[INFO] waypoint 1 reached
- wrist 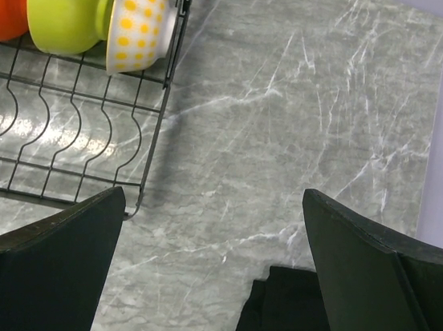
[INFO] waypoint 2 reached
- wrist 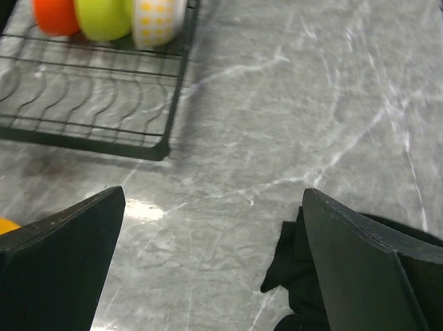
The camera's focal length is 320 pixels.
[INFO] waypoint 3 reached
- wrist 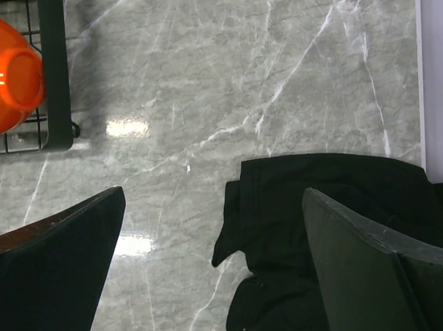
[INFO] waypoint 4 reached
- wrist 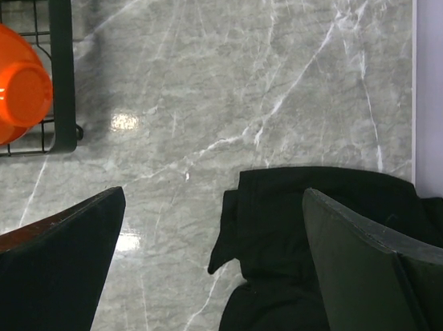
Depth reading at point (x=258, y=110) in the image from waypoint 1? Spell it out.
Four hundred eighteen millimetres
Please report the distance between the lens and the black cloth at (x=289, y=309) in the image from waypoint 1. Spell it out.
Three hundred eighty-two millimetres
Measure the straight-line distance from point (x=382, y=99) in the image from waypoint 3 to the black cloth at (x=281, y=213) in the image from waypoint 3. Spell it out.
One hundred seventy-one millimetres
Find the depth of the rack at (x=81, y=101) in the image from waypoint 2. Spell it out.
Four hundred forty-nine millimetres
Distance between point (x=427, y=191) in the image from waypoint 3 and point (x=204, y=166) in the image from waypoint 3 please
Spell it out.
Two hundred forty-one millimetres
